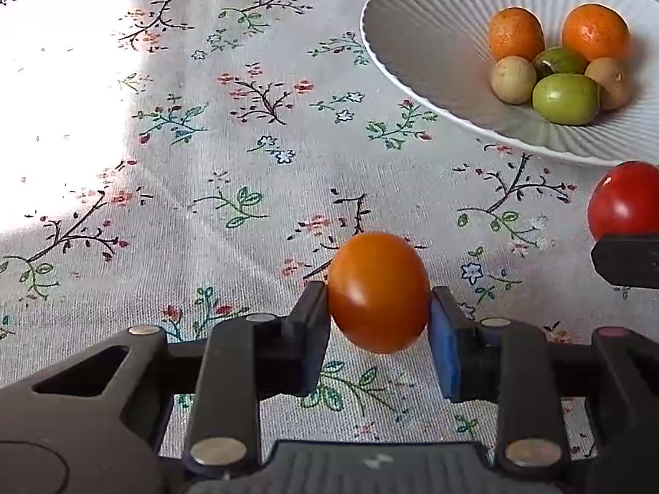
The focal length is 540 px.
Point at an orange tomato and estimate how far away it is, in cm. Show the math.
Position in the image: (380, 291)
Edges: (378, 231), (378, 354)
Size in the image = 354 - 231 = 123 px
Real size ≈ 3.5 cm
Distance = focal length * real size / size in the image = 540 * 3.5 / 123 = 15.4 cm
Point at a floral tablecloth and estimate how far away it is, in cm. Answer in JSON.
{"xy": [107, 114], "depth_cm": 26.2}
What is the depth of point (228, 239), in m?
0.21
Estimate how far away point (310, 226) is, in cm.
21.7
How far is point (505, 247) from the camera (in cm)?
21.7
